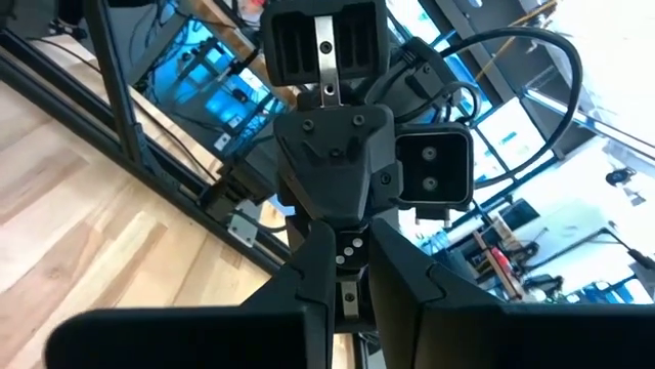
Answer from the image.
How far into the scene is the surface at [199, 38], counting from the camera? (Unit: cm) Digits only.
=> 252.7
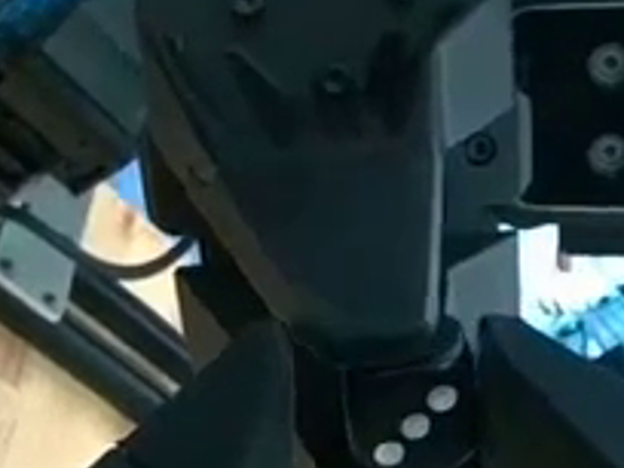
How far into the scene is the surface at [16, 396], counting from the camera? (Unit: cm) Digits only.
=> 52.1
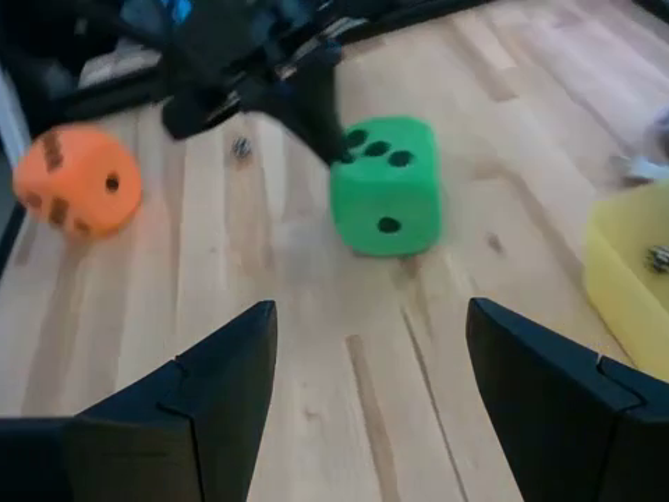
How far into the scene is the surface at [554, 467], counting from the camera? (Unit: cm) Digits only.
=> 7.2
